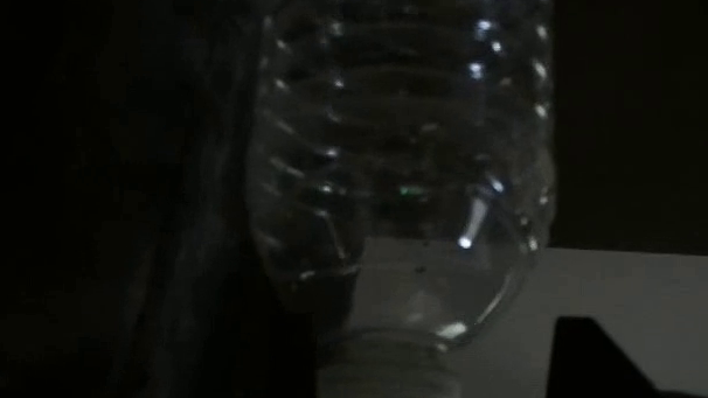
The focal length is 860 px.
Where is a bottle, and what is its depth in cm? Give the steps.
Position in the image: (401, 169)
Endpoints: (250, 147), (548, 147)
Size in the image = 548 - 250 = 298 px
True size ≈ 5.9 cm
Depth = focal length · true size / size in the image = 860 · 5.9 / 298 = 17.0 cm
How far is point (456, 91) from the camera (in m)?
0.162
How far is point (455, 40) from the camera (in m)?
0.164
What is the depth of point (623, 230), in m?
0.556
